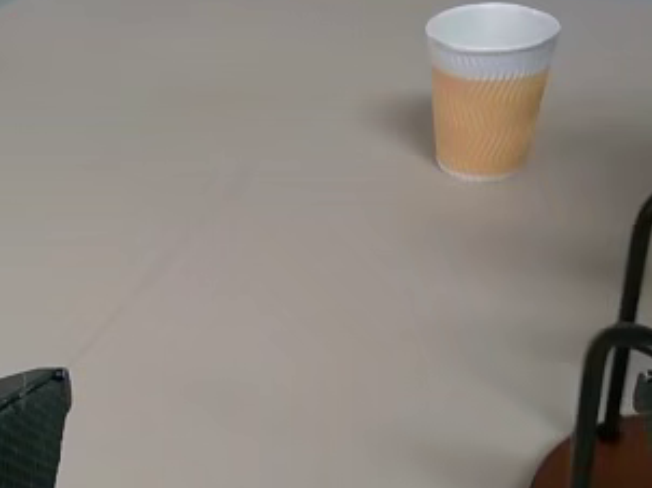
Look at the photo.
- Quick one: depth of the spot at pixel (581, 478)? Give it in centimetres.
= 23.9
- Under 20cm from the camera, the spot at pixel (489, 482)?
= No.
- How big is the depth gap between the spot at pixel (495, 167) and the spot at pixel (417, 409)? Give it in centimetres.
= 14.6
- Depth of the spot at pixel (7, 430) from the viewer? Give it in centimetres.
= 8.0
- Find the distance between the spot at pixel (480, 331) and the camera. Give it in centimetres.
= 37.6
- distance from camera to the spot at pixel (476, 350)? Give it in centimetres.
= 36.5
- Estimate the distance that separates the spot at pixel (489, 482) and the spot at pixel (480, 331). Give it in centimetres.
= 8.7
